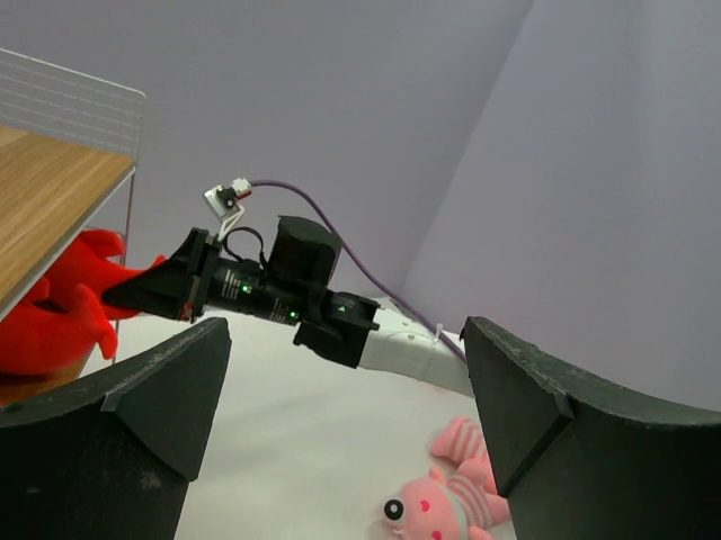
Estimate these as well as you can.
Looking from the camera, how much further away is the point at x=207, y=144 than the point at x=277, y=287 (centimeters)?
approx. 30.0 centimeters
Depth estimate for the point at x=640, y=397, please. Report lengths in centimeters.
approx. 7.9 centimeters
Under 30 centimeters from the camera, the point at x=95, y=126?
no
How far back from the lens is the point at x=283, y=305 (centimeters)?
approx. 46.2 centimeters
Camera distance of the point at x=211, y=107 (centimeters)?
approx. 72.8 centimeters
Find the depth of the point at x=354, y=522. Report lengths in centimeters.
approx. 64.4 centimeters
